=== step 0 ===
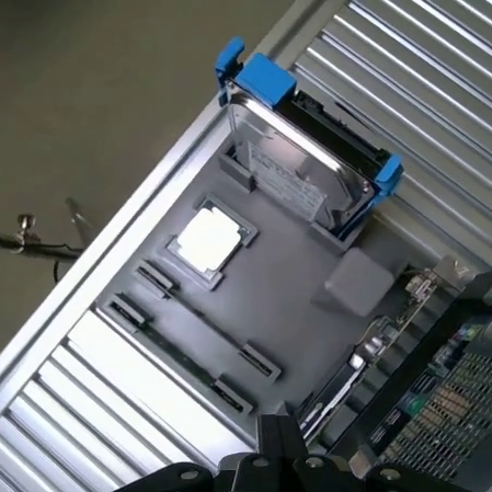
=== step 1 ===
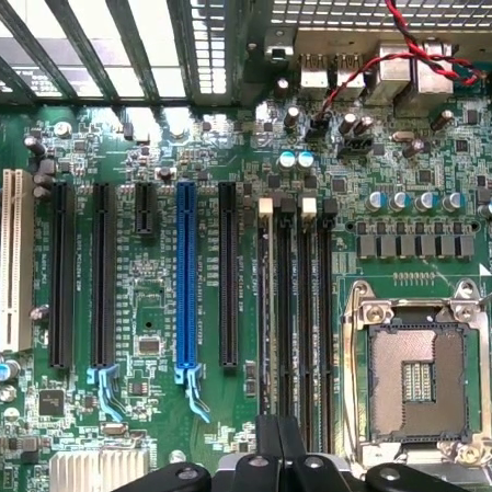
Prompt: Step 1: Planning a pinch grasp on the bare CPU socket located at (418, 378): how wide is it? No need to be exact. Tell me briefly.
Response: About 5 centimeters.

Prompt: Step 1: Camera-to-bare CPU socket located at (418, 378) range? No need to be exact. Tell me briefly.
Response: 22 centimeters or so.

